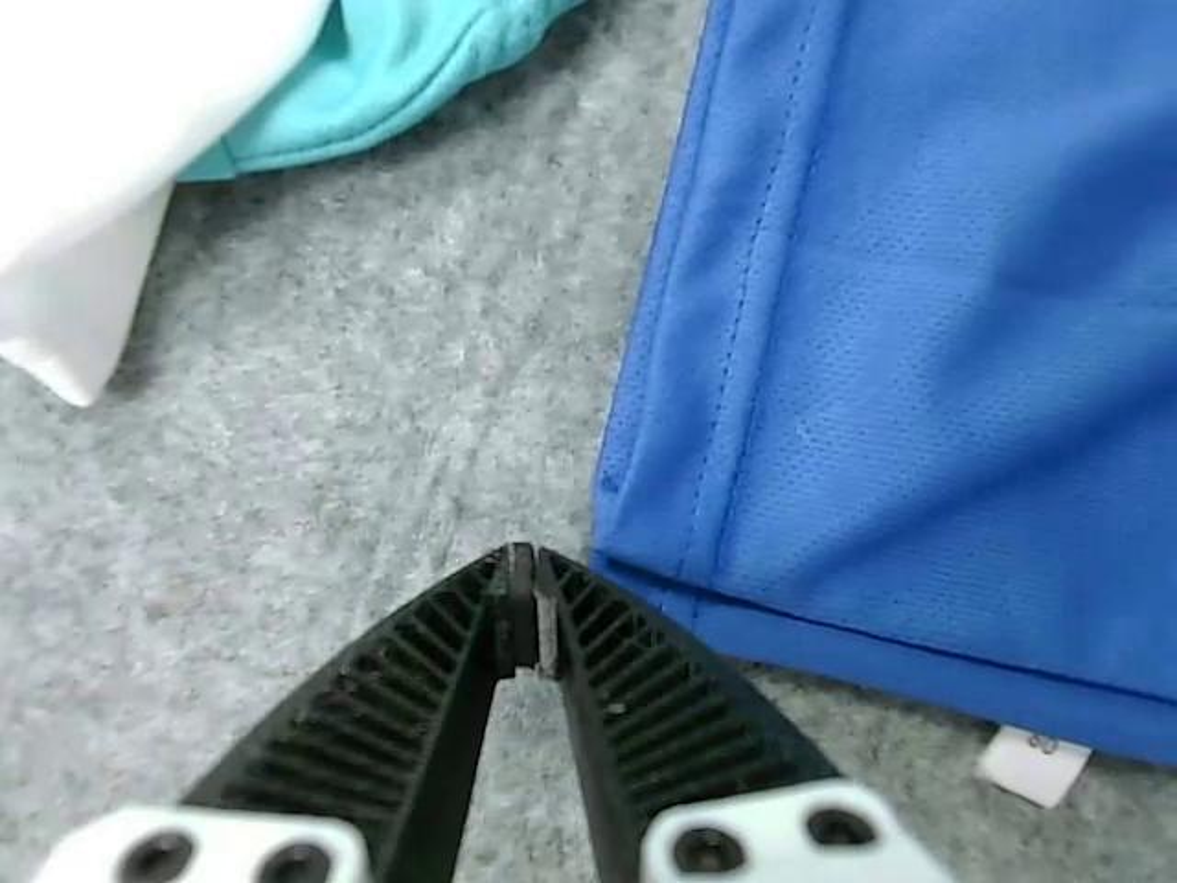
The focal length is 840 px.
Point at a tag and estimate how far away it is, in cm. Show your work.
Position in the image: (1034, 758)
Endpoints: (990, 743), (1075, 783)
Span in the image = √((1075 − 990)² + (783 − 743)²) = 94 px
Physical span ≈ 1.5 cm
Distance = focal length × physical span ÷ span in the image = 840 × 1.5 ÷ 94 = 13.4 cm
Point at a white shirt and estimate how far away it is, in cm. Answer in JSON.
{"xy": [129, 129], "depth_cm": 12.2}
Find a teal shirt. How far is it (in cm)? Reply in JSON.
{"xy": [407, 76], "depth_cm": 13.0}
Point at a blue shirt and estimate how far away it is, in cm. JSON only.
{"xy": [920, 332], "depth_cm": 12.9}
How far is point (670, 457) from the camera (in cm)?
13.0
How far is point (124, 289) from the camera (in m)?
0.141
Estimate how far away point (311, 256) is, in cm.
14.8
